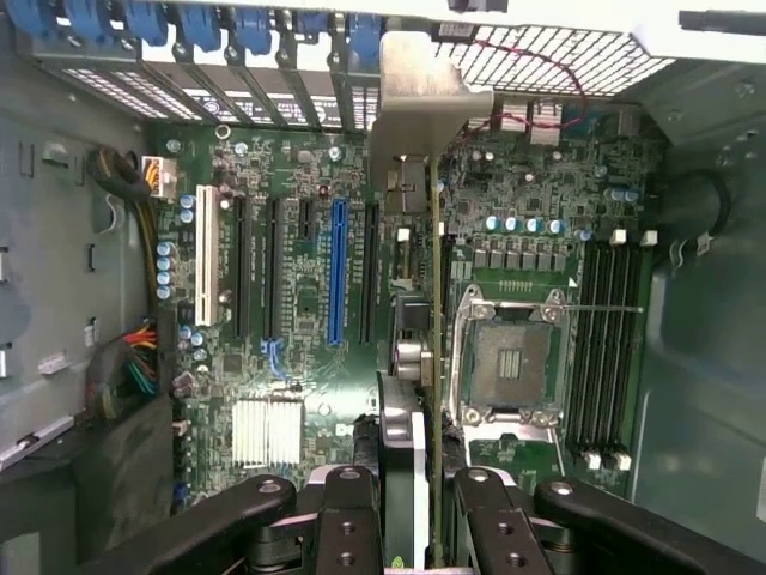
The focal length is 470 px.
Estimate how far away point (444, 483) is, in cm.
11.5
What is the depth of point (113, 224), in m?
0.252
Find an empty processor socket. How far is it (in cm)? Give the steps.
Position in the image: (514, 359)
Opposite edges: (507, 407), (513, 323)
Size in pixels = √((513 - 507)² + (407 - 323)²) = 84 px
True size ≈ 5.7 cm
Distance = focal length · true size / size in pixels = 470 · 5.7 / 84 = 31.9 cm
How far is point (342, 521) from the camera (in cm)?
8.6
